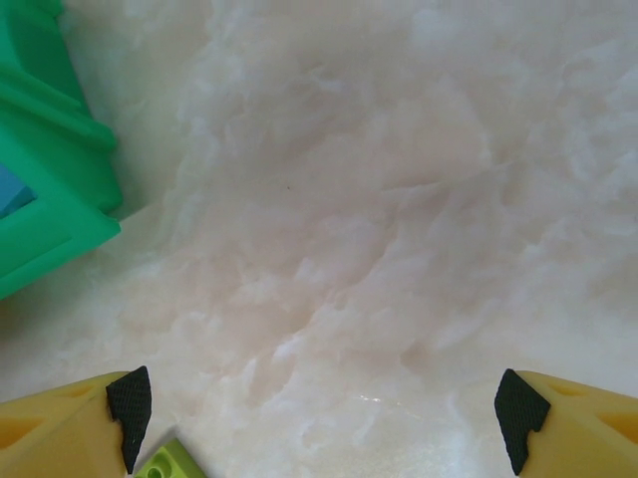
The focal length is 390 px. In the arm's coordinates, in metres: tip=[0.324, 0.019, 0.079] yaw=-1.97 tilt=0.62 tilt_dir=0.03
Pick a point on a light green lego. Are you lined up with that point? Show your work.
Light green lego: pixel (171, 462)
Going straight down, the gripper lands at: (369, 346)
Error right in the picture ≈ -0.087 m
Error up in the picture ≈ -0.052 m
Picture right, in the arm's axes = (cos(yaw), sin(yaw)) = (cos(-1.97), sin(-1.97)) = (-0.389, -0.921)
Picture up, in the arm's axes = (-sin(yaw), cos(yaw)) = (0.921, -0.389)
Move = error right × picture right + error up × picture up = -0.087 × (-0.389, -0.921) + (-0.052) × (0.921, -0.389) = (-0.014, 0.100) m
Target = tip + move = (0.324, 0.019) + (-0.014, 0.100) = (0.310, 0.119) m
Length of the move = √((-0.014)² + 0.100²) = 0.101 m
Lined up (within 0.02 m)? 0.101 ≥ 0.02, so no
